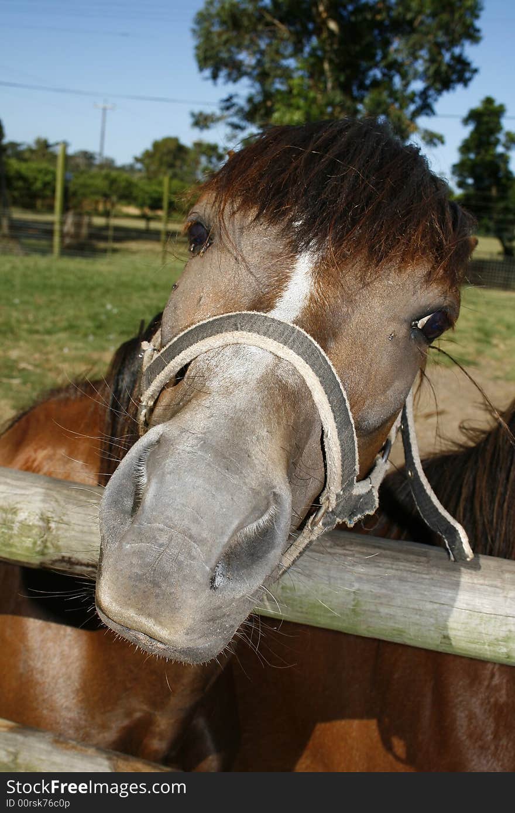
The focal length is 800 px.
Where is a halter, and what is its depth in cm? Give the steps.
Location: (333, 421)
Edge pixels: (160, 331), (472, 553)
Span in pixels = sqrt((472 - 160)^2 + (553 - 331)^2) = 383 px
True span ≈ 32.6 cm
Distance = focal length * true span / span in pixels = 800 * 32.6 / 383 = 68.1 cm
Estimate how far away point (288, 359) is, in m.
0.641
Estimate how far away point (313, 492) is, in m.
0.690
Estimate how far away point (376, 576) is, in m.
0.697
